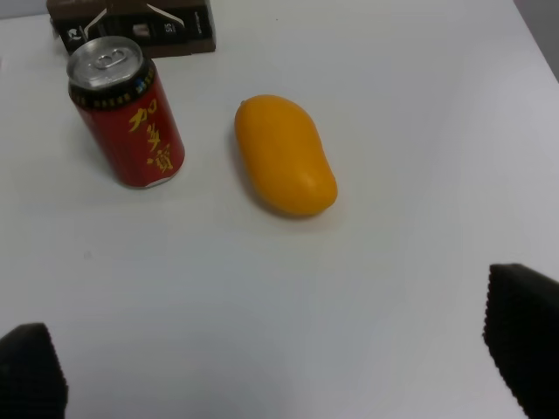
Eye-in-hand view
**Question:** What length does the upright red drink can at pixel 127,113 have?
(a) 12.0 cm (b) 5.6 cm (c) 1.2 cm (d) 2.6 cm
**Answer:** (a) 12.0 cm

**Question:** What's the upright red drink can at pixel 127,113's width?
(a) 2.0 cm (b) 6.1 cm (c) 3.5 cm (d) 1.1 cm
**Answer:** (b) 6.1 cm

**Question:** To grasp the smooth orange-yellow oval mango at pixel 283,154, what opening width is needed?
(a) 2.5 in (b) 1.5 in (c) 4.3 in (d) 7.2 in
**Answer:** (a) 2.5 in

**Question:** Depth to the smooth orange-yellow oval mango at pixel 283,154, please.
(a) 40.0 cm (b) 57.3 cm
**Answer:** (a) 40.0 cm

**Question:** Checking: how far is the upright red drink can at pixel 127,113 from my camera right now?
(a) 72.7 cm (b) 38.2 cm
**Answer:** (b) 38.2 cm

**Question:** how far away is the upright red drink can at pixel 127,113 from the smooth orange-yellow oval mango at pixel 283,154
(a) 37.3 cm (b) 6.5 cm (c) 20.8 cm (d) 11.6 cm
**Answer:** (d) 11.6 cm

